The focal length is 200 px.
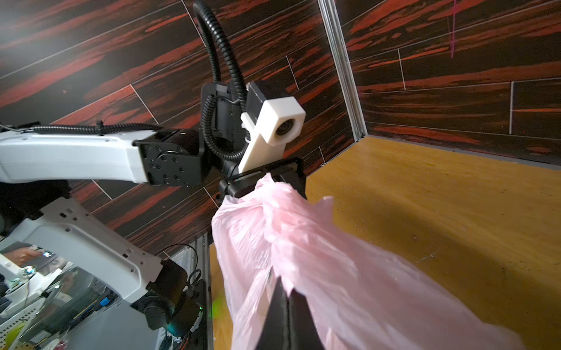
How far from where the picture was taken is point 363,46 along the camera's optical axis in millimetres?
633

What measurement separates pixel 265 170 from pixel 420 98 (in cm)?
56.0

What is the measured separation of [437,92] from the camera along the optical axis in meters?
0.505

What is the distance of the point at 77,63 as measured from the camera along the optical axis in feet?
1.597

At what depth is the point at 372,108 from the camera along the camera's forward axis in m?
0.742

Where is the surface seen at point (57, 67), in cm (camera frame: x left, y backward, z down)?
(55.7, -47.6, -23.8)

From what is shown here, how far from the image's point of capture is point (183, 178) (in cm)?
25.4

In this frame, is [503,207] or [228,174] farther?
[503,207]

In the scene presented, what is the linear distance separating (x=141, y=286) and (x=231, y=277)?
0.935 feet

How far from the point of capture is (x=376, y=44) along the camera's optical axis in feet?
1.919

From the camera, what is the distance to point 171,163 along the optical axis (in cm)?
24.5

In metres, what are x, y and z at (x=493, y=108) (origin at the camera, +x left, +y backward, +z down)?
(-0.446, -0.422, -0.129)

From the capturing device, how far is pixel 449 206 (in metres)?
0.399

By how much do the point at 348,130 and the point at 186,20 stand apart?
662 mm

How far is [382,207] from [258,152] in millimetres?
391

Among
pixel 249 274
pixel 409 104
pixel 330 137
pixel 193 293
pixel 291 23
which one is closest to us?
pixel 249 274

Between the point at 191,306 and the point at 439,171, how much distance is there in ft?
2.123

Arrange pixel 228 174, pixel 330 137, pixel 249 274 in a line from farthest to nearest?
pixel 330 137 > pixel 228 174 > pixel 249 274

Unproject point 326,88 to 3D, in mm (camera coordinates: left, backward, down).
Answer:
(-153, -757, -304)

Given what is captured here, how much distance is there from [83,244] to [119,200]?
363 mm

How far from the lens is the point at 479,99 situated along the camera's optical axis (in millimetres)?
436

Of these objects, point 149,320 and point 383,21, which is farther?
point 383,21

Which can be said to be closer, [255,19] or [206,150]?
[206,150]
